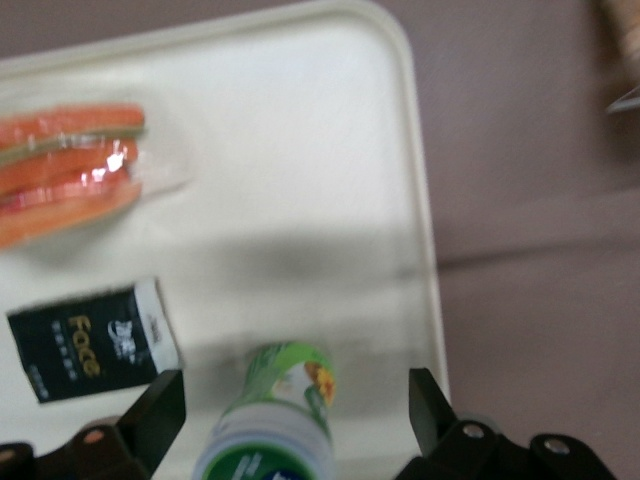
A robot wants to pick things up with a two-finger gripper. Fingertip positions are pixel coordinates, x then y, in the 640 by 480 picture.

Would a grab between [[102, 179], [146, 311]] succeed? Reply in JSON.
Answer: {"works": false, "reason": "finger_hits_object"}

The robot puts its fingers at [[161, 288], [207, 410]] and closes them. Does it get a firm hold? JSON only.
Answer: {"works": false, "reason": "finger_hits_object"}

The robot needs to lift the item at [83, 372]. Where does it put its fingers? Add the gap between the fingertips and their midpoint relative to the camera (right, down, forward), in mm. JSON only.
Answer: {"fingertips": [[85, 270], [127, 394]], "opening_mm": 77, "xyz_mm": [-125, 54, 220]}

